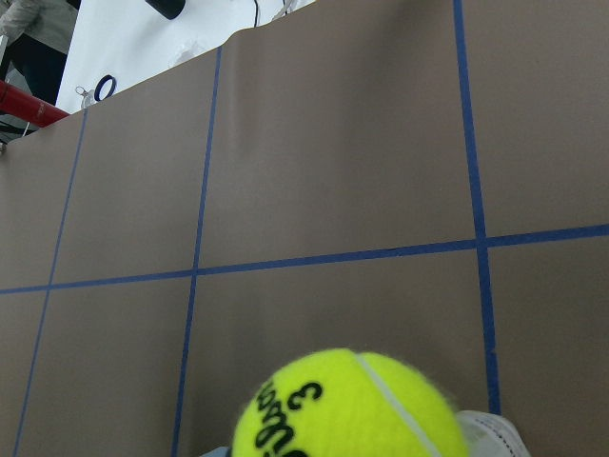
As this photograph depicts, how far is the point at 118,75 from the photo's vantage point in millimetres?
1139

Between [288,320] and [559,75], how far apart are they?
394mm

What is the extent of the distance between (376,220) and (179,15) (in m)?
0.84

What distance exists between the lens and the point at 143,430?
0.62 metres

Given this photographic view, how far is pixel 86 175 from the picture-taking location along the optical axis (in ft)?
2.94

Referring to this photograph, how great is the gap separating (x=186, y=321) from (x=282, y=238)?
0.19 m

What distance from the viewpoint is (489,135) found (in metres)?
0.46

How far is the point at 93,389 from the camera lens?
0.70 meters

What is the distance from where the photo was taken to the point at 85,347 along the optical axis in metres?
0.74

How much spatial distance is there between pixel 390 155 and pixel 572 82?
0.19m

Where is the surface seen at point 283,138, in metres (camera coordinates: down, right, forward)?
(-0.125, -0.031, 0.622)

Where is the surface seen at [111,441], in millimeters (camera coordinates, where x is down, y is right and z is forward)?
(318, -287, 650)

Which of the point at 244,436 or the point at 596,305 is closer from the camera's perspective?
the point at 244,436

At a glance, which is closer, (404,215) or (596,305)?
(596,305)

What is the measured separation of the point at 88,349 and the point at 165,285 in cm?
20.2

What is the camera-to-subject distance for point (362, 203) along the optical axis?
0.52 metres

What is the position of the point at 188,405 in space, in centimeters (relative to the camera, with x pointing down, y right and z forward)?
(23.8, -15.5, 58.7)

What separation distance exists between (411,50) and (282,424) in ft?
1.73

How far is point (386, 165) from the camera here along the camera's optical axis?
20.40 inches

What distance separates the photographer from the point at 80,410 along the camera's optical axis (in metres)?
0.71

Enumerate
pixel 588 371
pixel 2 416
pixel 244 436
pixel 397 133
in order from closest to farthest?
pixel 244 436
pixel 588 371
pixel 397 133
pixel 2 416

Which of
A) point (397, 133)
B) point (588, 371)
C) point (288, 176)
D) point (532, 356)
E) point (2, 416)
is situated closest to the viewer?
point (588, 371)

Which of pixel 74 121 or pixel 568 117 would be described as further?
pixel 74 121
